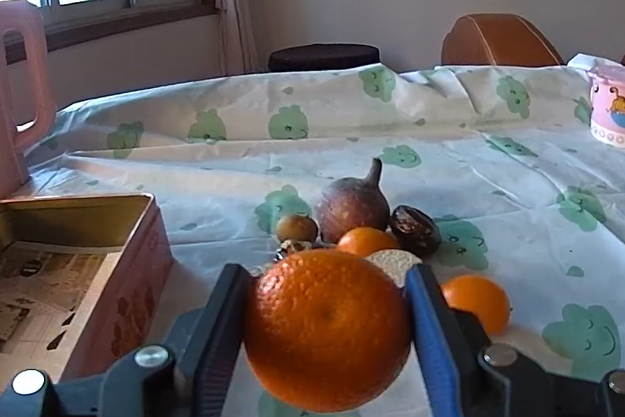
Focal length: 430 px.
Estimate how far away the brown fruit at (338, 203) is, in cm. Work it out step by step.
Actual size ≈ 4.3 cm
Edges: (315, 210), (381, 193)
Size in pixels = sqrt((381 - 315)^2 + (210 - 193)^2) = 68 px
Depth = focal length * actual size / size in pixels = 430 * 4.3 / 68 = 27.2 cm
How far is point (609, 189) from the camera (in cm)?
32.4
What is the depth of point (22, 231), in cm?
26.6
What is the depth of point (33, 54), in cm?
36.4
